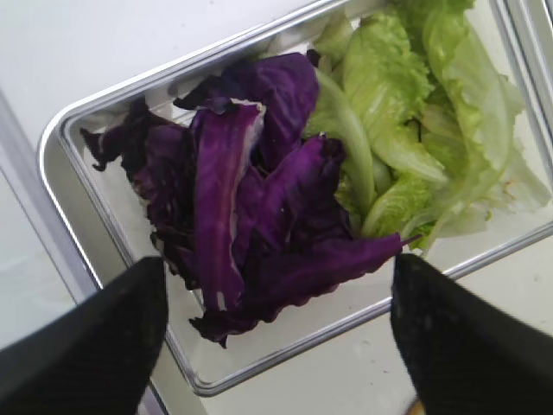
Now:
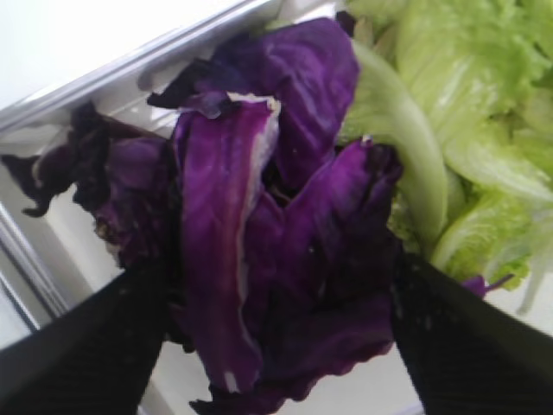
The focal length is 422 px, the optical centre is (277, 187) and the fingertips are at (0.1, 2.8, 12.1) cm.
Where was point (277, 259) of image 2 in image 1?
[258, 213]
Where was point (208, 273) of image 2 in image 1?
[210, 217]
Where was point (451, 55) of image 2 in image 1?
[376, 81]
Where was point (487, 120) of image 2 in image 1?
[401, 125]
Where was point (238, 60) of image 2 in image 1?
[239, 77]
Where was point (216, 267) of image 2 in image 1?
[216, 213]
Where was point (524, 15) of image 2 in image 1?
[415, 57]
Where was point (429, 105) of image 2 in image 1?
[362, 113]
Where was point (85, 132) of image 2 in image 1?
[136, 117]
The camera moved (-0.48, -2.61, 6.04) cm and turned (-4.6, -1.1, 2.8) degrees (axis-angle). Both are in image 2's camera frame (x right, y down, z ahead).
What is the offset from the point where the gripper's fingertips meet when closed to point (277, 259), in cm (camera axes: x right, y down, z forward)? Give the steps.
Match in image 1: (258, 213)
Lens distortion: small
Corrected for the turn = (258, 213) rotated by (4.6, 1.1, -2.8) degrees = (267, 180)
Parallax in y = 180 − 259 = -79 px
Pixels from centre = 180 − 187 = -7 px
Depth = (focal length × move down − pixels from centre × move ahead) / parallax = (422 × (-2.61) − (-7) × 6.04) / (-79) = (-1101.42 − (-42.28)) / (-79) = -1059.14 / (-79) = 13.4 cm
Right of the camera = (x − centre x) × depth / focal length = (277 − 277) × 13.4 / 422 = 0.0 cm
Down from the camera = (y − centre y) × depth / focal length = (259 − 187) × 13.4 / 422 = 2.3 cm
Offset = (right, down, depth) − fingertips = (0.0, 2.3, 13.4) − (0.1, 2.8, 12.1) = (-0.1, -0.5, 1.3) cm
If I closed now, would that point be between the fingertips? maybe
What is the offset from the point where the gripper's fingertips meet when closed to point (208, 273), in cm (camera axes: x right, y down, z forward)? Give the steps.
Match in image 1: (210, 217)
Lens distortion: small
Corrected for the turn = (210, 217) rotated by (4.6, 1.1, -2.8) degrees = (219, 186)
Parallax in y = 186 − 273 = -87 px
Pixels from centre = 186 − 187 = -1 px
Depth = (focal length × move down − pixels from centre × move ahead) / parallax = (422 × (-2.61) − (-1) × 6.04) / (-87) = (-1101.42 − (-6.04)) / (-87) = -1095.38 / (-87) = 12.6 cm
Right of the camera = (x − centre x) × depth / focal length = (208 − 277) × 12.6 / 422 = -2.1 cm
Down from the camera = (y − centre y) × depth / focal length = (273 − 187) × 12.6 / 422 = 2.6 cm
Offset = (right, down, depth) − fingertips = (-2.1, 2.6, 12.6) − (0.1, 2.8, 12.1) = (-2.2, -0.2, 0.5) cm
If I closed now, would that point be between the fingertips? maybe
